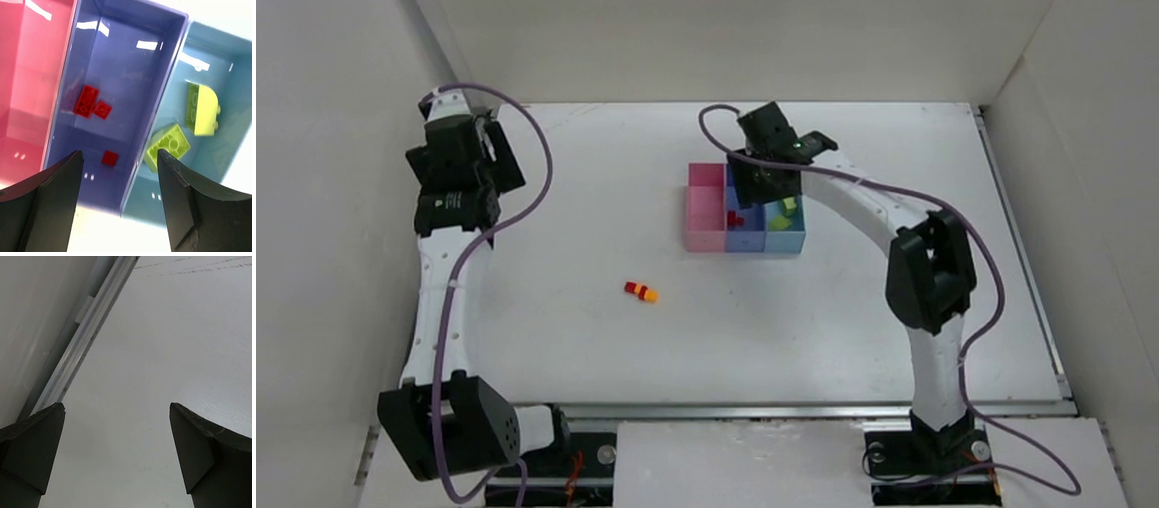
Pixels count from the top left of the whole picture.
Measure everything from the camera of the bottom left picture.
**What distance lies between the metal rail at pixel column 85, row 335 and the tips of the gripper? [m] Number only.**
0.317

